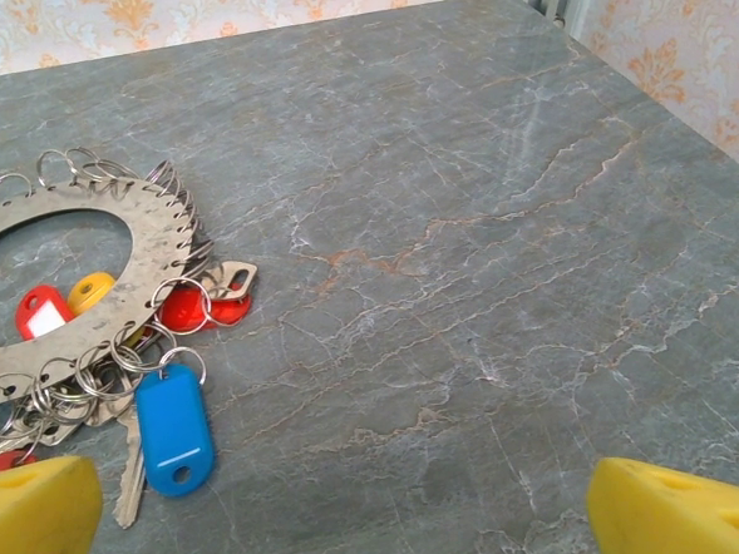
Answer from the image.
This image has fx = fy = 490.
Suppose the gripper picks items starting from the bottom of the frame and working up. Which of the red-tagged key at pixel (x=43, y=312) or the blue tag at pixel (x=177, y=439) does it pick second? the red-tagged key
Of the blue tag at pixel (x=177, y=439) or the red-tagged key at pixel (x=43, y=312), which one would someone be wrong to call the one on the right in this photo? the red-tagged key
Putting the red-tagged key at pixel (x=43, y=312) and the blue tag at pixel (x=177, y=439) in a lunchbox without changing their sideways order in the image, on which side does the blue tag at pixel (x=177, y=439) end up: right or left? right
